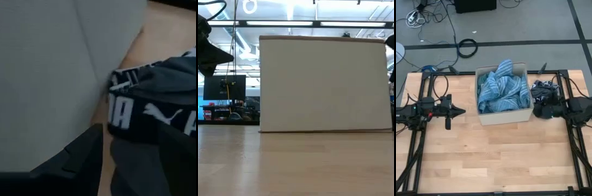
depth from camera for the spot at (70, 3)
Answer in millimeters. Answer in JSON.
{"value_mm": 138}
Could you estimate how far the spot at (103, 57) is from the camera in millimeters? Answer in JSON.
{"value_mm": 219}
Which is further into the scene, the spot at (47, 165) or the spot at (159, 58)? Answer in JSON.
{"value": "spot at (159, 58)"}
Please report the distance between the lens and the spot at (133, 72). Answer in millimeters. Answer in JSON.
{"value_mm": 242}
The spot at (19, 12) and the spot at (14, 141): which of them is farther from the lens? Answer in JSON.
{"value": "spot at (14, 141)"}
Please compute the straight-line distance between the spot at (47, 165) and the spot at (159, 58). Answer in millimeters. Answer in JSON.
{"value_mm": 256}
